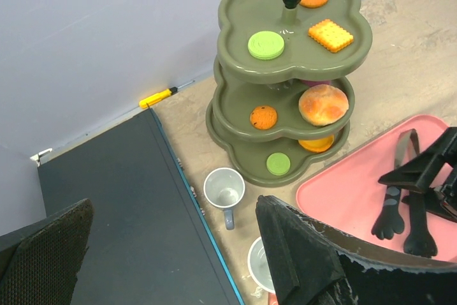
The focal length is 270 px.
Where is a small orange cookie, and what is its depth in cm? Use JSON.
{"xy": [263, 118], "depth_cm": 42.4}
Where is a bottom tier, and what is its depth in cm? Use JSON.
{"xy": [248, 153], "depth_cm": 55.4}
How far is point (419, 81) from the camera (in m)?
0.540
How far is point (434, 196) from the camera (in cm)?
42.0
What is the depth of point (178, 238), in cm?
48.3
